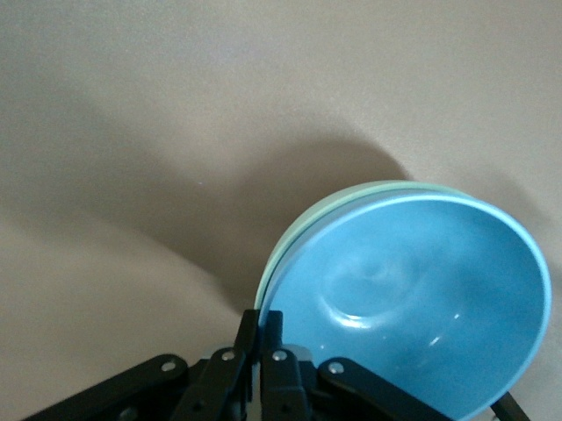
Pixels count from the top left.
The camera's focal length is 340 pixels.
The point at [505, 112] is it farther from camera than the spot near [260, 321]?
yes
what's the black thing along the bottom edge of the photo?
it's the gripper.
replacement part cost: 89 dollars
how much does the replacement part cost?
the replacement part costs 89 dollars.
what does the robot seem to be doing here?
gripping some stacked bowls
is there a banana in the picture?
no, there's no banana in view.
